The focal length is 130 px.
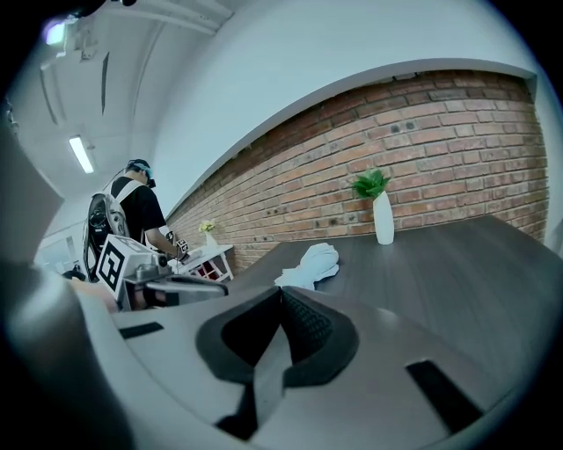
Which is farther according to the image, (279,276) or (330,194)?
(330,194)

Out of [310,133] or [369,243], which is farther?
[310,133]

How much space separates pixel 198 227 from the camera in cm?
165.4

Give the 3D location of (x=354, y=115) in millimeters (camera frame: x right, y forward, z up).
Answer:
(333, 460, 485)

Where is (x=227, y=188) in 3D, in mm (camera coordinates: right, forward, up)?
(-459, 1067, 289)

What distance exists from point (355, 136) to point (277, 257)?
0.696 meters

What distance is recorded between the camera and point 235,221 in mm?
1134

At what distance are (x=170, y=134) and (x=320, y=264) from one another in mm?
2208

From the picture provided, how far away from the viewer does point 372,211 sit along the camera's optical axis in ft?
1.811

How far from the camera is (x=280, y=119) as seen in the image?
0.582 m

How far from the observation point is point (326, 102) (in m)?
0.496

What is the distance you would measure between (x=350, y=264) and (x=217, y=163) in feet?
3.417

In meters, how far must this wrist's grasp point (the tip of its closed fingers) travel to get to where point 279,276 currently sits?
0.425

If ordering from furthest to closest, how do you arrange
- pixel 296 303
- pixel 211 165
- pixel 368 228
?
pixel 211 165, pixel 368 228, pixel 296 303

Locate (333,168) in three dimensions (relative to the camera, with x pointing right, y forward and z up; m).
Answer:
(0.253, 0.593, 0.262)

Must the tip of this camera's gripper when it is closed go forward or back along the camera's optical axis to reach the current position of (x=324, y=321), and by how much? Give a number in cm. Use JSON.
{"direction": "back", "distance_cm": 4.3}

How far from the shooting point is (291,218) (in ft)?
2.638

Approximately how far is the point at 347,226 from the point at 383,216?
0.218 metres

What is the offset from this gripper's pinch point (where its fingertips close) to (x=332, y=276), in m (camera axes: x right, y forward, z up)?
(0.172, 0.295, -0.124)

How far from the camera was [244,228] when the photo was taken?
1.079 metres

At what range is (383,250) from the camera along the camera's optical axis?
420mm

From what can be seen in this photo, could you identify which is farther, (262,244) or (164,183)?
(164,183)

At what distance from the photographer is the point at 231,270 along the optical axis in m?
1.445

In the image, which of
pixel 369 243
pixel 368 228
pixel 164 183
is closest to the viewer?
pixel 369 243

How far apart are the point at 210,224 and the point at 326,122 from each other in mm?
1261

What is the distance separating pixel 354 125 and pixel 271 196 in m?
0.600

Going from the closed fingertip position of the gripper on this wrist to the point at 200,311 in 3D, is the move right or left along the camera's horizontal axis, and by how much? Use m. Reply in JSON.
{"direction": "left", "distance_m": 0.036}
